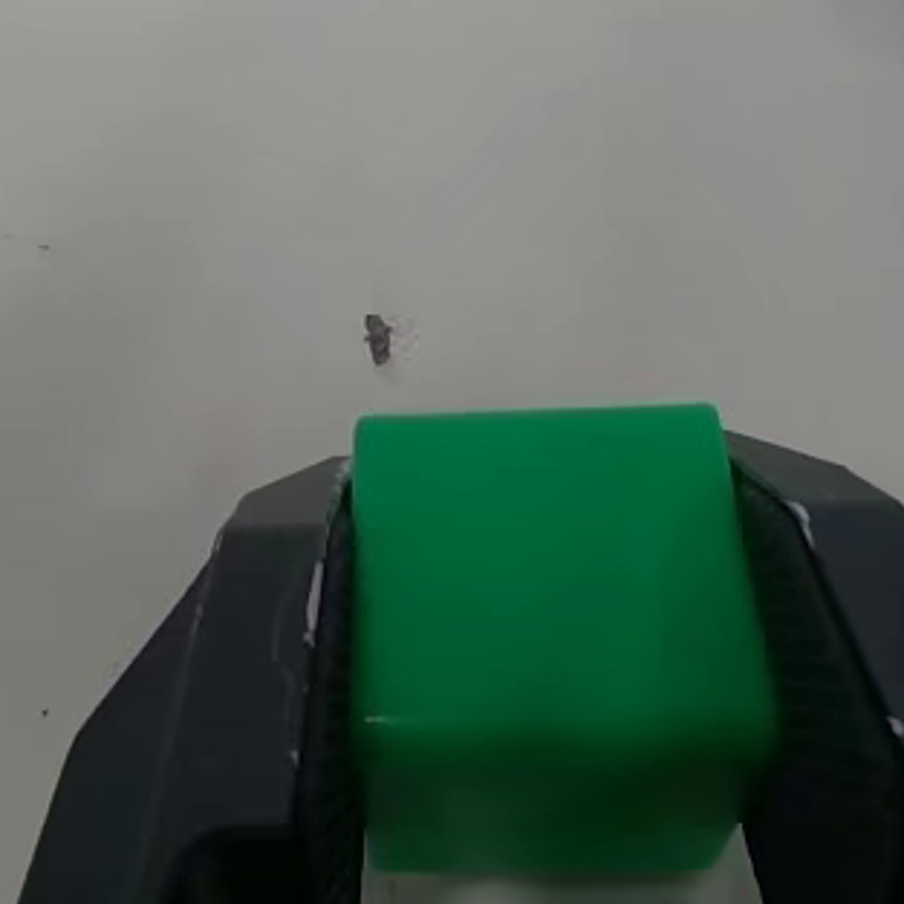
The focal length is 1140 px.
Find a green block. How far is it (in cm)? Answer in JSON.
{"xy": [564, 688], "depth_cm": 7.3}
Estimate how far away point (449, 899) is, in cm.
9.5
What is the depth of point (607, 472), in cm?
8.2
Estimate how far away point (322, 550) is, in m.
0.073
